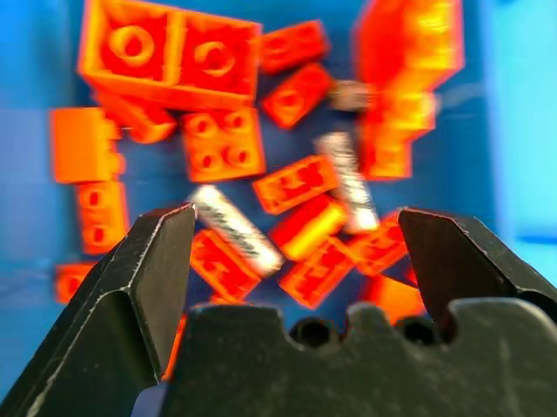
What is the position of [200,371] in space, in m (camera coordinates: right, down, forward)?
(-0.010, 0.022, 0.045)

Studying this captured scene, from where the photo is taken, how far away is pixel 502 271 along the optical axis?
64 millimetres

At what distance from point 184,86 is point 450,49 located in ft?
0.343

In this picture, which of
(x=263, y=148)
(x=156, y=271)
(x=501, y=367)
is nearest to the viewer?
(x=501, y=367)

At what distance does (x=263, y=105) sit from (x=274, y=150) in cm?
2.3

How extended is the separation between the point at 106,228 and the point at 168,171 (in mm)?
37

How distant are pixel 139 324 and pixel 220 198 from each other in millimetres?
97

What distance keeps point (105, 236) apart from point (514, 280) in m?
0.145

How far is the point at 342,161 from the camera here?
0.161 metres

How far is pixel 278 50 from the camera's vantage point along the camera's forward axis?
163 millimetres

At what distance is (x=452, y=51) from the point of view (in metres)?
0.128

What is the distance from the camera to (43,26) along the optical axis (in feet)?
0.478

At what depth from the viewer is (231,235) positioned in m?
0.154

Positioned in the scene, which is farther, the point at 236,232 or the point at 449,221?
the point at 236,232

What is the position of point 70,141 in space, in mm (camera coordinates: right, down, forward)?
(-85, -28, 142)

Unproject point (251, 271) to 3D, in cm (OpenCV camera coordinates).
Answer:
(-1.0, 2.9, 15.5)

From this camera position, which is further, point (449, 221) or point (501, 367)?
point (449, 221)

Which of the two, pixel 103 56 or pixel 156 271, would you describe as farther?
pixel 103 56

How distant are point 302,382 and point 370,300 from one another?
12.8cm

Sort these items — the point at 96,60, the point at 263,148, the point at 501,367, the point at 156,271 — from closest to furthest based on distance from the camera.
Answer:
the point at 501,367
the point at 156,271
the point at 96,60
the point at 263,148

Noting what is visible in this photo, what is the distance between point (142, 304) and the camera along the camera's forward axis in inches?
2.50

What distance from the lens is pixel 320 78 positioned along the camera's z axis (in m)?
0.167

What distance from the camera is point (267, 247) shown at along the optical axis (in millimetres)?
159
